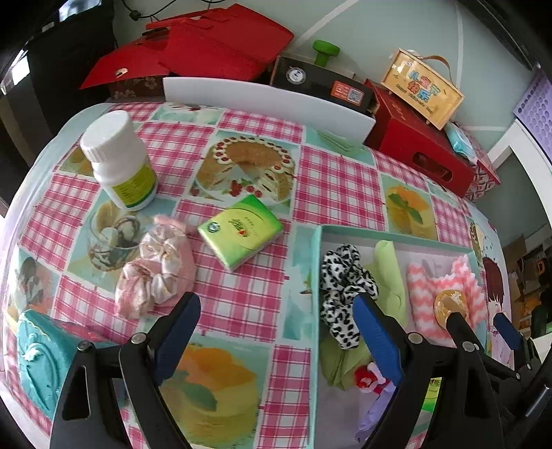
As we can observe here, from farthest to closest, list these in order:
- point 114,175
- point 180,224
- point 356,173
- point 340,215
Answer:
1. point 356,173
2. point 340,215
3. point 180,224
4. point 114,175

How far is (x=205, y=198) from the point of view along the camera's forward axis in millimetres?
216

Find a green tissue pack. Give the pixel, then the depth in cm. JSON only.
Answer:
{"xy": [241, 231], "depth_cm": 18.0}

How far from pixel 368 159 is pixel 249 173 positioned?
7.40 inches

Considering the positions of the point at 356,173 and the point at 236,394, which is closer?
the point at 236,394

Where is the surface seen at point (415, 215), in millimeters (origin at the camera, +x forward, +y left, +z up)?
(265, -210, 33)

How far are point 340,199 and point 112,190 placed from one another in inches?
9.87

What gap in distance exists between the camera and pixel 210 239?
0.173 meters

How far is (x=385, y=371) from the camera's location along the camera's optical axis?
0.220 feet

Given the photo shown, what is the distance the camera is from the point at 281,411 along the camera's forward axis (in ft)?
0.454

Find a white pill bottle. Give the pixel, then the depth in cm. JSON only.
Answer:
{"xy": [119, 162], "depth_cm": 13.2}

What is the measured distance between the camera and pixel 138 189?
169 mm

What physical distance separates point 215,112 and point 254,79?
0.097 m

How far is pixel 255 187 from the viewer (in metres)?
0.232

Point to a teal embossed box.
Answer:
(38, 359)

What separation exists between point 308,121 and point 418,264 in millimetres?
287

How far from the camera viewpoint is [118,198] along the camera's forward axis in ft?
0.535

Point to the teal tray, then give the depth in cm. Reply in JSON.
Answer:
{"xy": [316, 262], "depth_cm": 17.4}

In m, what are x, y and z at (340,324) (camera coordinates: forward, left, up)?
(0.137, -0.047, -0.062)

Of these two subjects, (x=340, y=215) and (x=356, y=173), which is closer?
(x=340, y=215)

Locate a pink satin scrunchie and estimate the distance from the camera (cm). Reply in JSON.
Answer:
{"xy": [157, 269], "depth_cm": 15.6}

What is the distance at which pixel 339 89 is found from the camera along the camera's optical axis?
285mm
